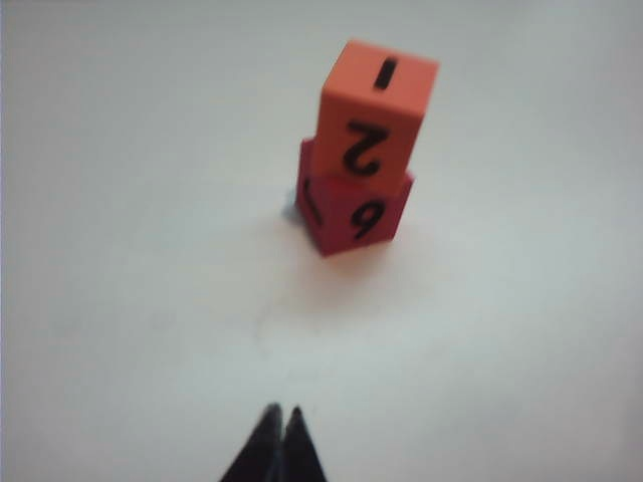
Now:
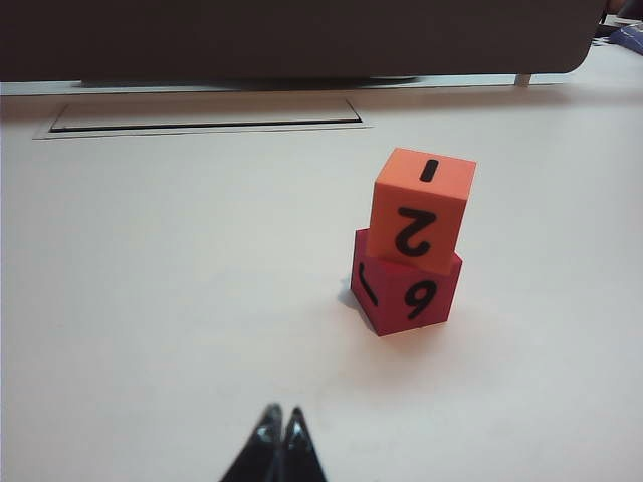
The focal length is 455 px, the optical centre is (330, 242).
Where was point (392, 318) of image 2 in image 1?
[337, 240]
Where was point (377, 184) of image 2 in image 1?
[325, 90]
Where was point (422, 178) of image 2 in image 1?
[376, 84]
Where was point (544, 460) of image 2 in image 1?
[478, 380]
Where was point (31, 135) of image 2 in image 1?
out of view
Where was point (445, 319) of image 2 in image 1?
[392, 238]
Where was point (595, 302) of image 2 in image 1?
[541, 217]
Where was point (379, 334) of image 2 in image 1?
[323, 256]
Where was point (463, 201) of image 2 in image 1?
[419, 116]
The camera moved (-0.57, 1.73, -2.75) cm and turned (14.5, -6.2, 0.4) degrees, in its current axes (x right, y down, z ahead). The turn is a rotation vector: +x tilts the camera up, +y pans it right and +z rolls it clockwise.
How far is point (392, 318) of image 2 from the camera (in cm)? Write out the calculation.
Same point in image 1: (337, 240)
Lens distortion: small
Corrected for the turn = (337, 240) rotated by (-14.5, 6.2, -0.4) degrees = (388, 358)
Disparity in y = 358 - 318 = 40 px
Pixels from centre = 358 - 242 = 116 px
Depth = (focal length * move down - pixels from centre * move ahead) / disparity = (455 * 1.73 - 116 * (-2.75)) / 40 = (787.15 - (-319)) / 40 = 1106.15 / 40 = 27.7 cm
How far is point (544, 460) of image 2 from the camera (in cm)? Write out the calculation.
Same point in image 1: (478, 380)
Lens distortion: small
Corrected for the turn = (478, 380) rotated by (-14.5, 6.2, -0.4) degrees = (559, 529)
Disparity in y = 529 - 460 = 69 px
Pixels from centre = 529 - 242 = 287 px
Depth = (focal length * move down - pixels from centre * move ahead) / disparity = (455 * 1.73 - 287 * (-2.75)) / 69 = (787.15 - (-789.25)) / 69 = 1576.4 / 69 = 22.8 cm
